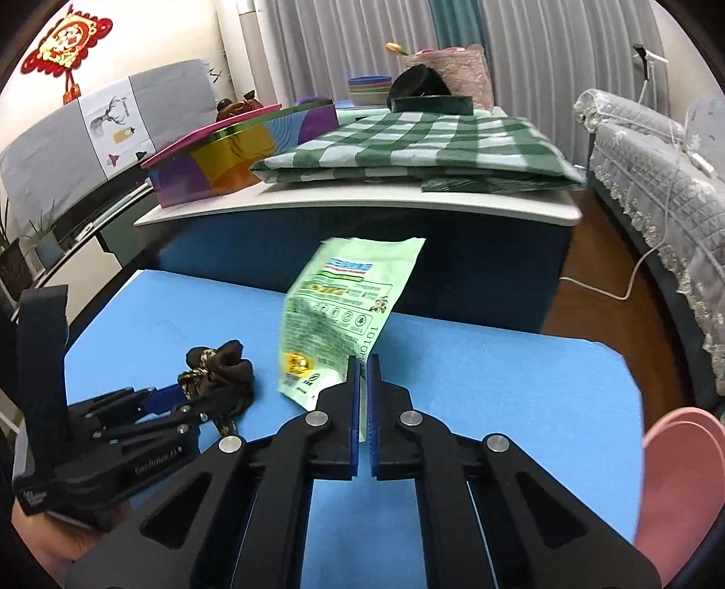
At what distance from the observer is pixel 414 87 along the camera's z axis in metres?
0.433

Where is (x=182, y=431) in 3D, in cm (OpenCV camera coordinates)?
(-9.1, 6.8, 10.7)

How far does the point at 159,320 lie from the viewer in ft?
0.952

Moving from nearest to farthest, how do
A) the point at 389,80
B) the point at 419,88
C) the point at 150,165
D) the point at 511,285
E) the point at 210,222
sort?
the point at 511,285
the point at 210,222
the point at 150,165
the point at 419,88
the point at 389,80

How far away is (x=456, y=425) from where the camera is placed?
5.93 inches

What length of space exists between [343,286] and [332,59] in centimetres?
220.3

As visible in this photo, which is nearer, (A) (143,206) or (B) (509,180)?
(B) (509,180)

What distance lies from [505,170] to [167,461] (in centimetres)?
24.0

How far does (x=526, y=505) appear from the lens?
1.62 inches

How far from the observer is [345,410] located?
0.285 feet

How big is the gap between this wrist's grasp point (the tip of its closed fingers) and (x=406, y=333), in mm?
89

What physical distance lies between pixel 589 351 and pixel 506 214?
0.429 ft

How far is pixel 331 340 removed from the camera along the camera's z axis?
15.1 centimetres

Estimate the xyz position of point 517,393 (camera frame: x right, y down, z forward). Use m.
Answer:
(0.103, 0.064, 0.155)

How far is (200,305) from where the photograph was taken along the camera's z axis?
0.967 ft

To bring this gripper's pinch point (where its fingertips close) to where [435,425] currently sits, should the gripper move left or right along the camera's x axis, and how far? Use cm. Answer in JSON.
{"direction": "right", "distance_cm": 2.1}

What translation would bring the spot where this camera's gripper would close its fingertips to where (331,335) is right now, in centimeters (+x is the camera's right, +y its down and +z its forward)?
(-1.7, -1.6, 1.8)

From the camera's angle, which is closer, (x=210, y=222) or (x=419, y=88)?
(x=210, y=222)

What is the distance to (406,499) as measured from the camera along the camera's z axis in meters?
0.123

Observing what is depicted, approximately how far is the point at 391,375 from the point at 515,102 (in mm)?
1986

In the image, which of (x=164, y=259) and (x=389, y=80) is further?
(x=389, y=80)

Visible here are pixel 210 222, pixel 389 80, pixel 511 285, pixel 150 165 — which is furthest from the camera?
pixel 389 80

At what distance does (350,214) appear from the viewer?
0.188 metres

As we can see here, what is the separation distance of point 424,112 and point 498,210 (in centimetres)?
30.8

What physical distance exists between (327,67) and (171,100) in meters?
1.163

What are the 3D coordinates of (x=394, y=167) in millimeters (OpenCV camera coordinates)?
(22, -89, 174)

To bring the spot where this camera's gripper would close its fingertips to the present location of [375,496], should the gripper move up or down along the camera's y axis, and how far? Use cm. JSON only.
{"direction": "down", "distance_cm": 7.6}
